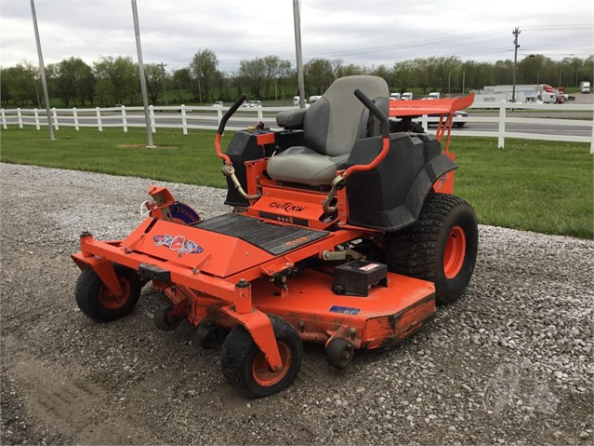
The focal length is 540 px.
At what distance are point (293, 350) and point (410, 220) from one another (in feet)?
3.86

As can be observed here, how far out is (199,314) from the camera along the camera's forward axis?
3.14m

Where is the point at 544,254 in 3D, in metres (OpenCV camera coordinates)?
(2.13, 0.27, 4.69)

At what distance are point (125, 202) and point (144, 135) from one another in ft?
39.6

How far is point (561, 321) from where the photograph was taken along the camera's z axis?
3424 millimetres

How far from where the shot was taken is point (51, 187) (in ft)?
28.3

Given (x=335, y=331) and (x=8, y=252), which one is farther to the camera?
(x=8, y=252)

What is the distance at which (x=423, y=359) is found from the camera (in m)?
3.02

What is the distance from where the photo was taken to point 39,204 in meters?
7.38

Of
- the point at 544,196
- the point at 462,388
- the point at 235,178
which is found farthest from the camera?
the point at 544,196

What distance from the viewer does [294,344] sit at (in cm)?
272

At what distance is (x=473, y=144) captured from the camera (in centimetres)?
1267

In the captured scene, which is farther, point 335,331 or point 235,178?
point 235,178

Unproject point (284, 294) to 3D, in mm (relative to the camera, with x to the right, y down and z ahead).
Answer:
(-71, 420, 3186)

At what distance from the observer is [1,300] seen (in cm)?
419

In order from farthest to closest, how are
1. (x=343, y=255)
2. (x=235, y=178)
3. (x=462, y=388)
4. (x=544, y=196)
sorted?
1. (x=544, y=196)
2. (x=235, y=178)
3. (x=343, y=255)
4. (x=462, y=388)

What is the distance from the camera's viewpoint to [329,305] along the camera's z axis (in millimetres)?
3045

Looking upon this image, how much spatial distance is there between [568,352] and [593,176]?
5.65 metres

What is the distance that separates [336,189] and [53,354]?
200 centimetres

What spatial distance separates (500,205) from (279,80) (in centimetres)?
3035

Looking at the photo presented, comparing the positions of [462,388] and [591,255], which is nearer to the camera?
[462,388]

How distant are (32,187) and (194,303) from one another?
22.1 ft

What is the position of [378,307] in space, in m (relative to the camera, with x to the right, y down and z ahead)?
(0.45, 0.47, 3.01)
